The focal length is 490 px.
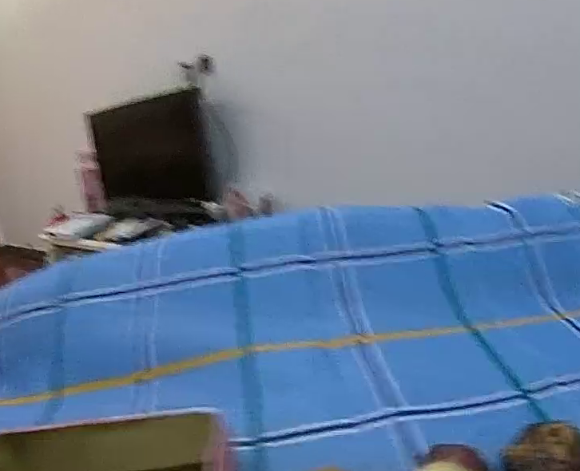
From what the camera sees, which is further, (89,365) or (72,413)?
(89,365)

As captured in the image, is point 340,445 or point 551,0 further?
point 551,0

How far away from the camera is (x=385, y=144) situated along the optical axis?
4.807ft

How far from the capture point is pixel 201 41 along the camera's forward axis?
1792 millimetres

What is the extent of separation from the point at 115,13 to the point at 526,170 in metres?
1.918

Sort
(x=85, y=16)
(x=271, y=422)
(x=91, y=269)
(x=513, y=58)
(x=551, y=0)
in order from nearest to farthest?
(x=271, y=422) → (x=91, y=269) → (x=551, y=0) → (x=513, y=58) → (x=85, y=16)

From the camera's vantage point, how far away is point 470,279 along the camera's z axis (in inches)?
14.07

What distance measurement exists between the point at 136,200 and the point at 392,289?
1.926 m

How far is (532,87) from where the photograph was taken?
1141mm

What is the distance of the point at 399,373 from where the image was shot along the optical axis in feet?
0.929

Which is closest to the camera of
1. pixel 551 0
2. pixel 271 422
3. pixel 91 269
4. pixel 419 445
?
pixel 419 445

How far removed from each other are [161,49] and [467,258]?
1.902m

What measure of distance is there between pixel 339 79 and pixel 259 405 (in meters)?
1.363

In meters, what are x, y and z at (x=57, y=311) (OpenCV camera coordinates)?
(-0.196, 0.052, 0.372)

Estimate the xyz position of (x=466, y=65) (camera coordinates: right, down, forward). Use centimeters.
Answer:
(45.5, -48.8, 123.5)

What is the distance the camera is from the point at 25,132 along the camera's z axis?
2.954 meters

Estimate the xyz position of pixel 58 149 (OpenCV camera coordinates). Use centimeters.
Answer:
(-140.9, -57.2, 270.8)

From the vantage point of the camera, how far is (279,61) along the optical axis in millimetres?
1610

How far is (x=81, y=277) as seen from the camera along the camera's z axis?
1.304 ft

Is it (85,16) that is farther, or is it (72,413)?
(85,16)

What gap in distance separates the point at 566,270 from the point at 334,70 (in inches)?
50.23

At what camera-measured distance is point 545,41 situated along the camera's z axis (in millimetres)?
1080

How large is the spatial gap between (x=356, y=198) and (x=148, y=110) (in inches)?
36.34
